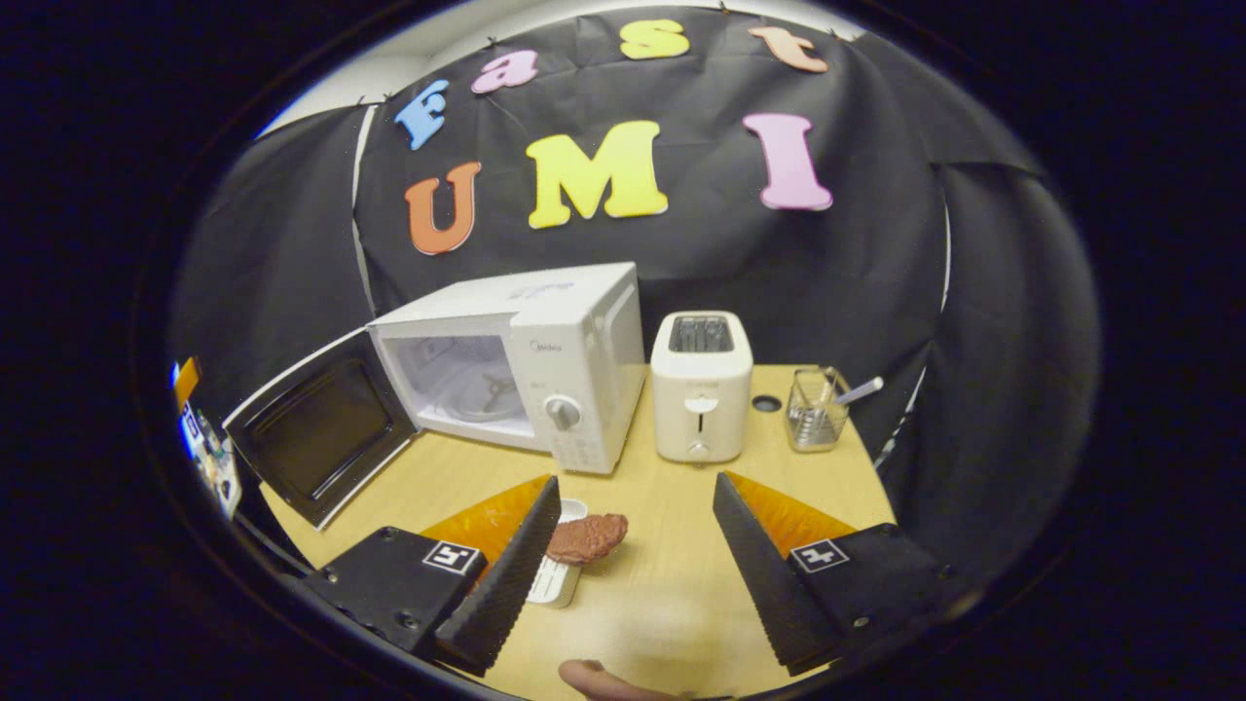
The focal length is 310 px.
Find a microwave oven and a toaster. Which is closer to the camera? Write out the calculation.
Microwave oven: pixel (499, 363), depth ≈ 66.4 cm
Toaster: pixel (698, 371), depth ≈ 35.5 cm
Depths: 35.5 < 66.4
Answer: toaster
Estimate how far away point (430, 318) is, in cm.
35.3
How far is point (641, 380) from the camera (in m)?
0.59
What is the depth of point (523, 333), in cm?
30.2
